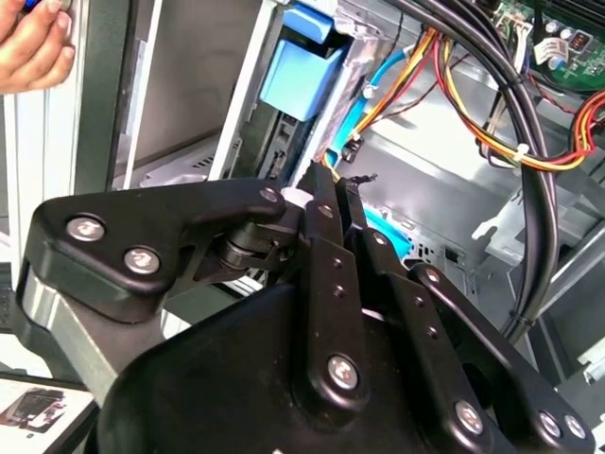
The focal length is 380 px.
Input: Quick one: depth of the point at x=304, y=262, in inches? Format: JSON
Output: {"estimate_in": 3.7}
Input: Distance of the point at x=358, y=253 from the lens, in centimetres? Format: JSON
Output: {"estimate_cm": 12.4}
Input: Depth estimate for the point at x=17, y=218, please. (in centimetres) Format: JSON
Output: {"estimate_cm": 49.6}
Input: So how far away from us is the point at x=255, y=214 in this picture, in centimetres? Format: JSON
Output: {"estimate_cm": 10.5}
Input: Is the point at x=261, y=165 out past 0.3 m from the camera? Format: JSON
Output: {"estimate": false}
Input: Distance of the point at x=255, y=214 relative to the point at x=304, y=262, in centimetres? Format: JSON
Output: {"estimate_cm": 2.1}
